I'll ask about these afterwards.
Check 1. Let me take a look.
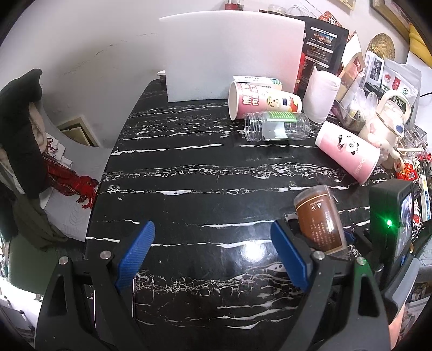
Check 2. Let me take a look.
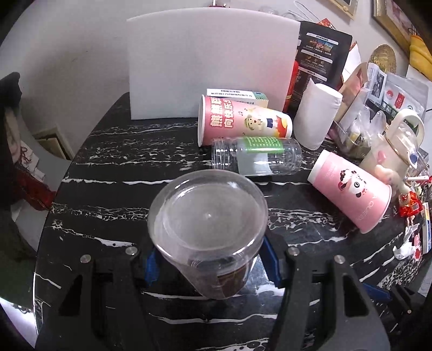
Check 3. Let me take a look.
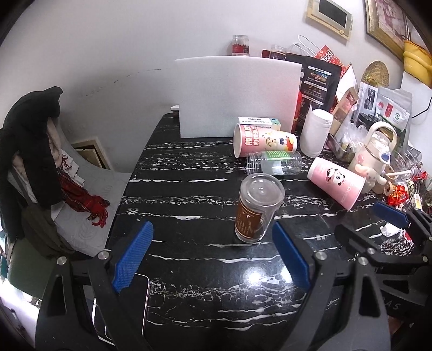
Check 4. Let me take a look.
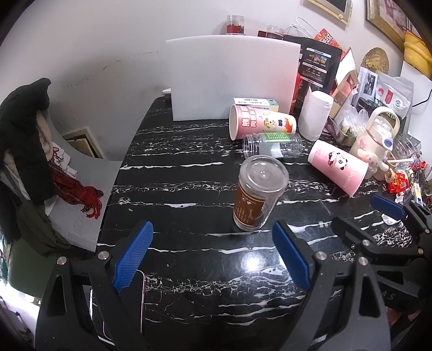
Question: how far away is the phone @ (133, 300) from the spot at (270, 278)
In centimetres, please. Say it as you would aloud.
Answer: Twenty-two centimetres

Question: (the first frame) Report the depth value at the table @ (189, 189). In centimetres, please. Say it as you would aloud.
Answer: Twenty-seven centimetres

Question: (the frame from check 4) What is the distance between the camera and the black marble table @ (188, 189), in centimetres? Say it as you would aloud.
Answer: Thirty-two centimetres

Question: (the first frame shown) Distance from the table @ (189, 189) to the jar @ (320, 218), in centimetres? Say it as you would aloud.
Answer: Twenty centimetres

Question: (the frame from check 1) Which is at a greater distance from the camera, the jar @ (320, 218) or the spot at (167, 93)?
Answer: The spot at (167, 93)

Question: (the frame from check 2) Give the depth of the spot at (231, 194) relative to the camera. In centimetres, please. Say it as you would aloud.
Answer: Nine centimetres

